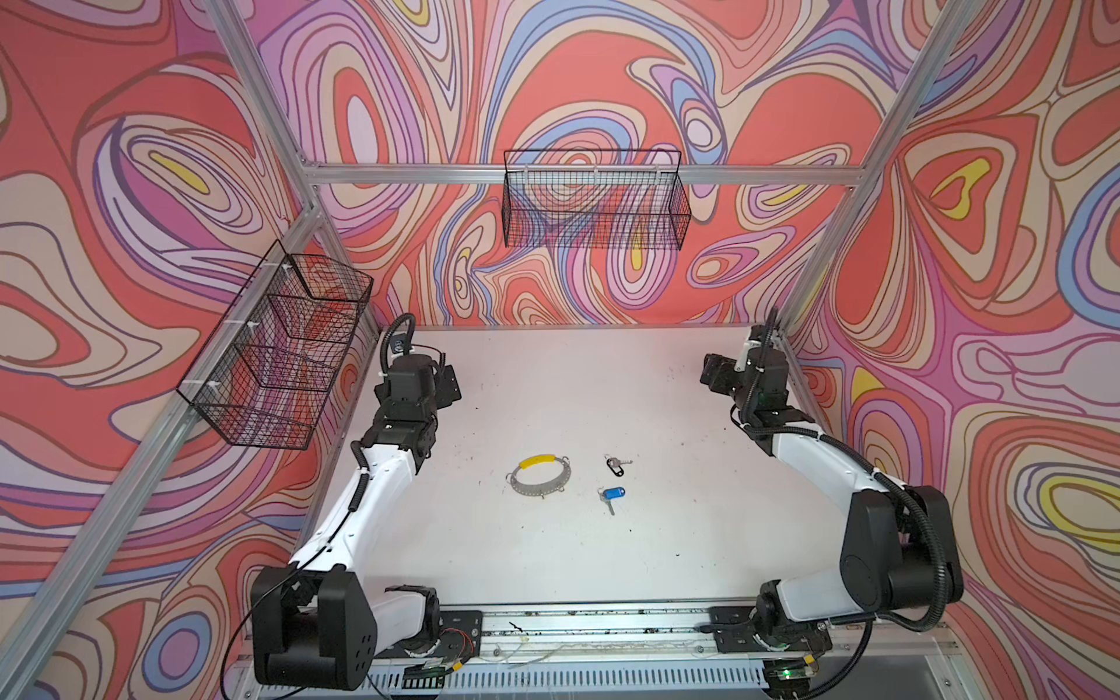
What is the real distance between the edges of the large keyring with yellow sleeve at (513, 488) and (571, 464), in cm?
13.6
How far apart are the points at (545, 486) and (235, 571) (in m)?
0.563
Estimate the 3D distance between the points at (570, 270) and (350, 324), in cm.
57.3
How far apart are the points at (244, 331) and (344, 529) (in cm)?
45.0
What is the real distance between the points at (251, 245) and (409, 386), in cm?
46.4
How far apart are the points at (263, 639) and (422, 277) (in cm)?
90.8
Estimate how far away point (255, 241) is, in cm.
79.4
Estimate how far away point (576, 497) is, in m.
0.914
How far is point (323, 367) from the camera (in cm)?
72.3
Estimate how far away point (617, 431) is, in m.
1.016
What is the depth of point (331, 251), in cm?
104.9
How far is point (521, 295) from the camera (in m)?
1.207
